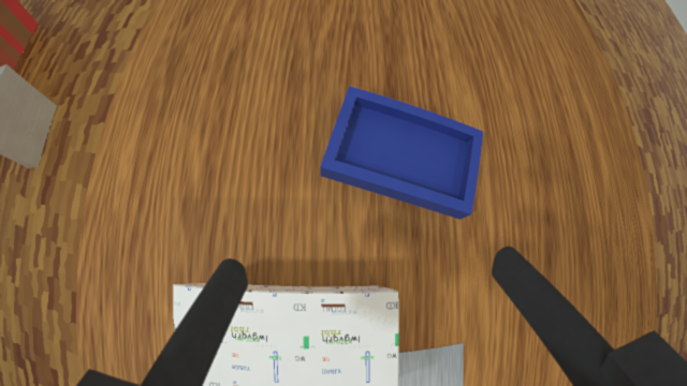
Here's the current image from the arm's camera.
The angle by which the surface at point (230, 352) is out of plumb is 90 degrees.
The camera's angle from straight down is 15 degrees.
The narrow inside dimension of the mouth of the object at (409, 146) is 6.1 cm.
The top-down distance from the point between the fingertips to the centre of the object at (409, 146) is 11.0 cm.
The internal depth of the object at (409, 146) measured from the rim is 1.3 cm.
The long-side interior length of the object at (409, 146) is 10.8 cm.
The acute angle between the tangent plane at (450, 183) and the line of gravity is 90 degrees.
